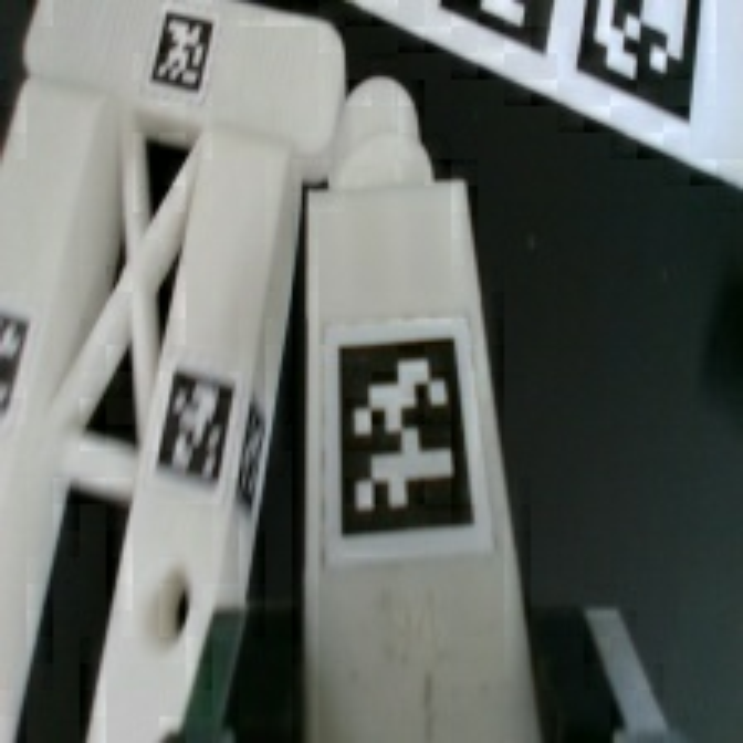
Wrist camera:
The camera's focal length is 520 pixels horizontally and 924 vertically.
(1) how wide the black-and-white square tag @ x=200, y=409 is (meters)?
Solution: 0.019m
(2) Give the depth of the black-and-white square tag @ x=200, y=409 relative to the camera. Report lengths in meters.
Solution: 0.165m
